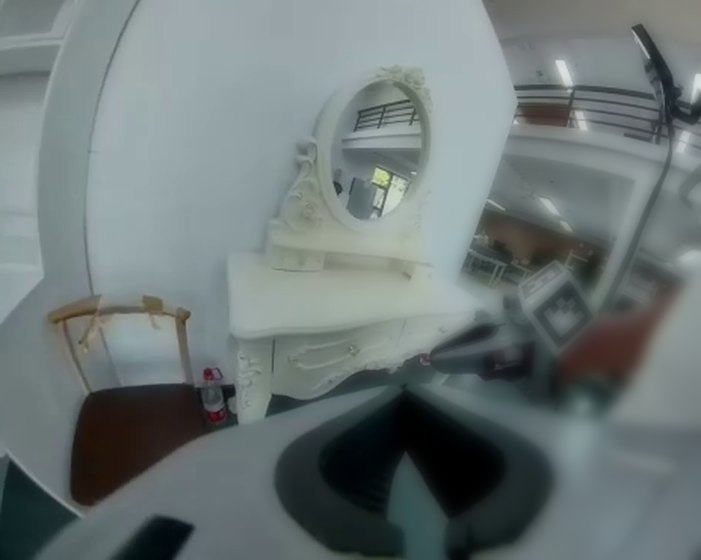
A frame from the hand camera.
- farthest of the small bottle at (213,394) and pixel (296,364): The small bottle at (213,394)
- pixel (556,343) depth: 16.1 cm
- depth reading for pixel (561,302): 15.9 cm
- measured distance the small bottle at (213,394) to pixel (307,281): 71.6 cm
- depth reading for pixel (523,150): 273.0 cm
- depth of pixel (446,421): 7.3 cm
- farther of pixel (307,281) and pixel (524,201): Pixel (524,201)
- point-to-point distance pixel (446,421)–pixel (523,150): 438.3 cm
